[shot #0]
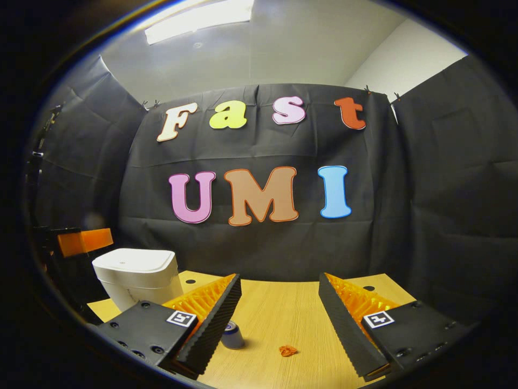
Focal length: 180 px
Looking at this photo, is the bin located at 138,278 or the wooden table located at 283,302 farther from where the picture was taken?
The wooden table.
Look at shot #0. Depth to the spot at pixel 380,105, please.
About 800 millimetres.
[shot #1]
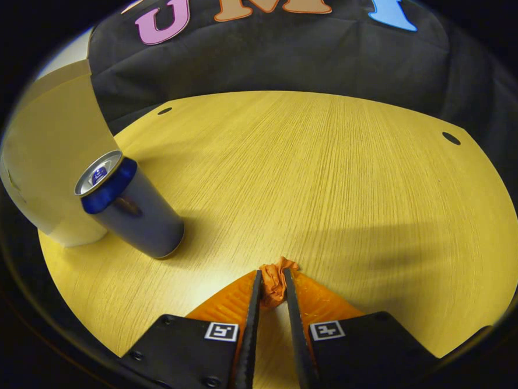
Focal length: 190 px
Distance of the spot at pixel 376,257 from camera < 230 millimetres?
Yes.
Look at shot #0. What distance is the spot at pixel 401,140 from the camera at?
About 763 millimetres.
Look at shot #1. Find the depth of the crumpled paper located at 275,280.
About 121 millimetres.
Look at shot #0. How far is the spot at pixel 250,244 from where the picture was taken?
About 833 millimetres.
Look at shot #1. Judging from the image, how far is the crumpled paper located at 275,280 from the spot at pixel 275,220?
About 68 millimetres.
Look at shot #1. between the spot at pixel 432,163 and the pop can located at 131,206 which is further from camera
The spot at pixel 432,163.
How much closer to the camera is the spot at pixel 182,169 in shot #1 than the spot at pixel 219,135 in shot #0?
674 millimetres.
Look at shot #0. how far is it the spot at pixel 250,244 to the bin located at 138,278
About 605 millimetres.
